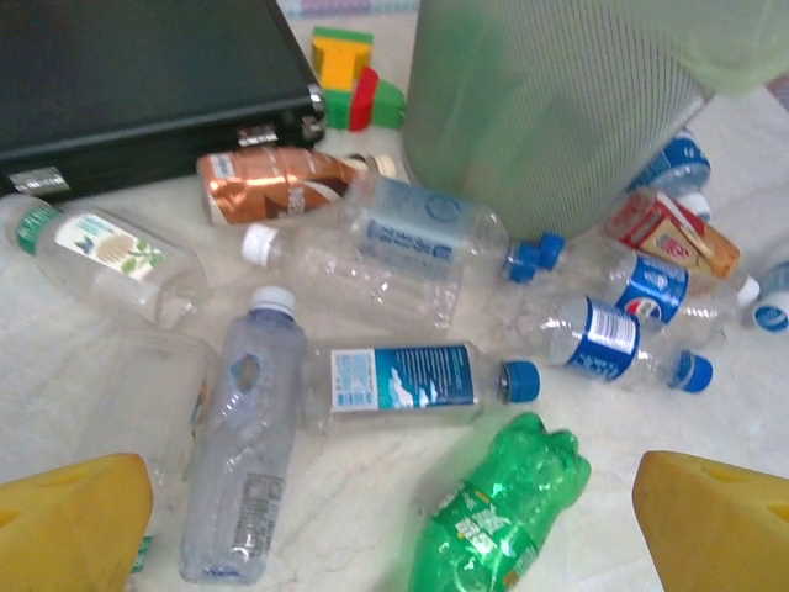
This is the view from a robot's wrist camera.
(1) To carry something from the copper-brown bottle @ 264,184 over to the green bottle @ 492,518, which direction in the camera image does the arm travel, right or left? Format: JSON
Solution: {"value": "right"}
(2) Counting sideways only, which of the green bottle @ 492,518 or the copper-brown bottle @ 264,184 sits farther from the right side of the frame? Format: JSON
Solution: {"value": "the copper-brown bottle"}
